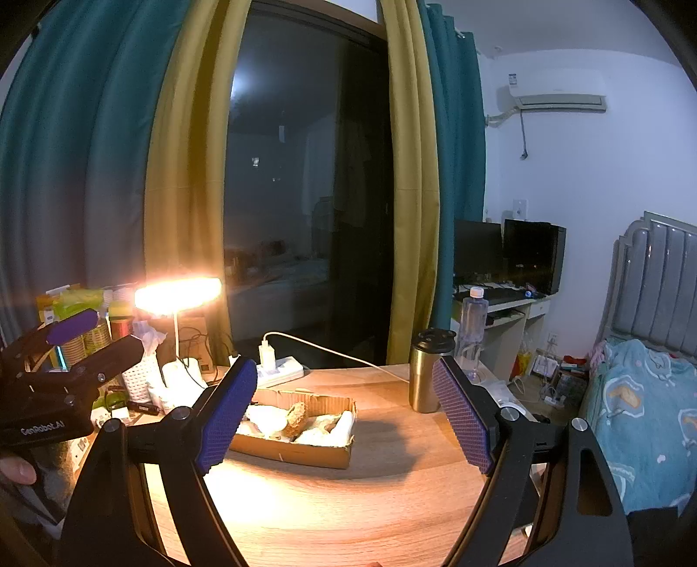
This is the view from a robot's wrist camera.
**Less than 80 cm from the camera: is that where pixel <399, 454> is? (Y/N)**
Y

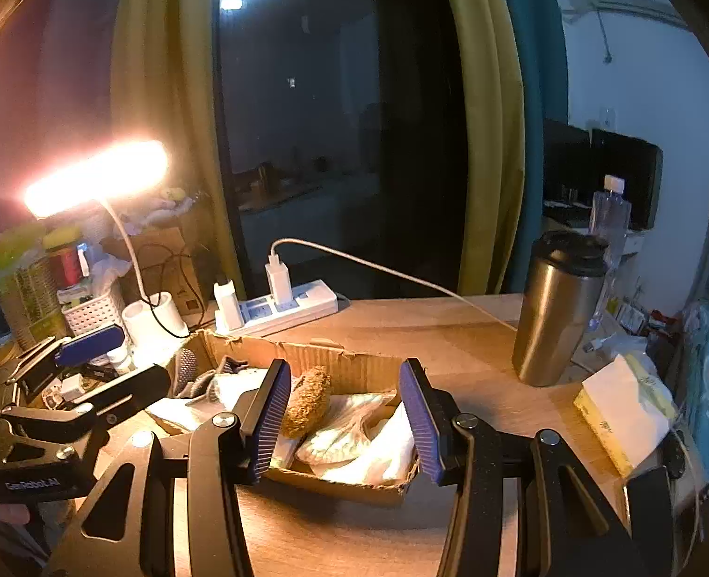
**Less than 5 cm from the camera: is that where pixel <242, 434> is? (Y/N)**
N

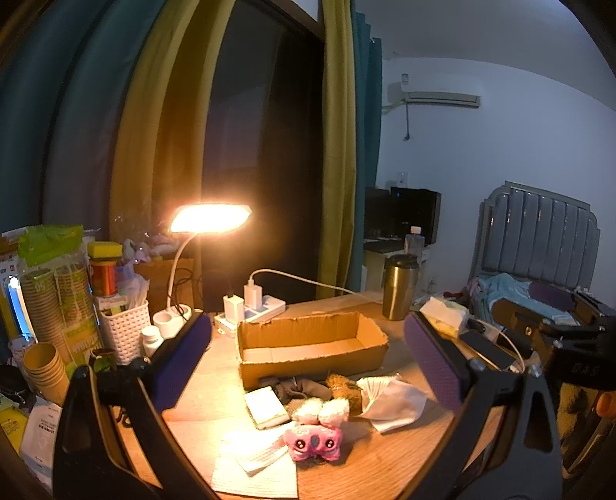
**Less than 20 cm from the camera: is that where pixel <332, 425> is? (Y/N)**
N

